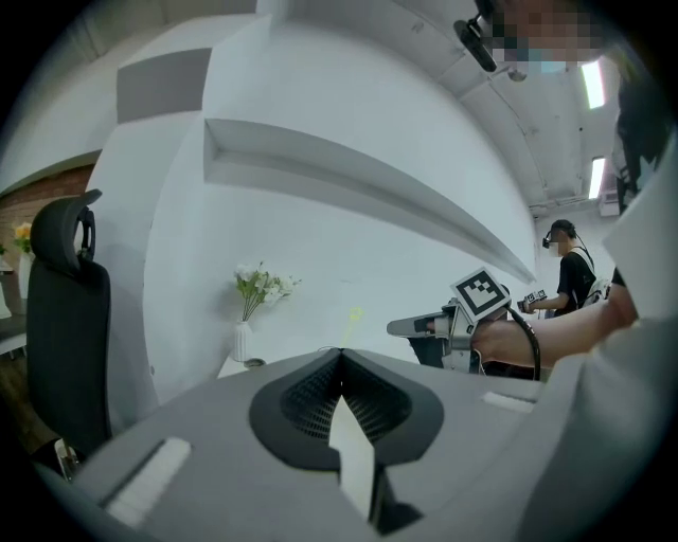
depth order point (451,328) vs point (227,146) - farther:
Point (227,146)
farther item, point (414,340) vs point (236,179):
Point (236,179)
depth of point (242,242):
485 millimetres
closest between point (431,336) and point (253,257):
Point (431,336)
Euclidean distance point (227,146) to point (236,179):
145 millimetres
